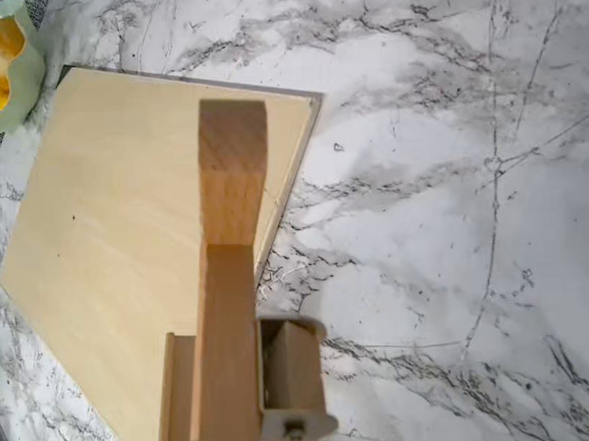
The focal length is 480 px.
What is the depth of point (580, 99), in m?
0.223
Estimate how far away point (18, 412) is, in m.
0.559
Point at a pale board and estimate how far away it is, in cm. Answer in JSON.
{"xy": [102, 252], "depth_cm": 48.8}
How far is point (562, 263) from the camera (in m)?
0.216
